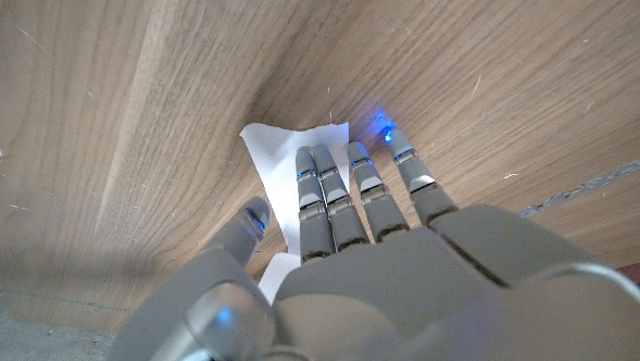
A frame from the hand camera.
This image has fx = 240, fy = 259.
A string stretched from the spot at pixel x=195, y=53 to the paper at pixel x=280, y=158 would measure 7.4 centimetres.
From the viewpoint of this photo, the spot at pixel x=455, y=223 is 7.1 centimetres away.
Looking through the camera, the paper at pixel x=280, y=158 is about 16.7 centimetres away.
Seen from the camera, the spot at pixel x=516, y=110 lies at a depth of 15.6 centimetres.
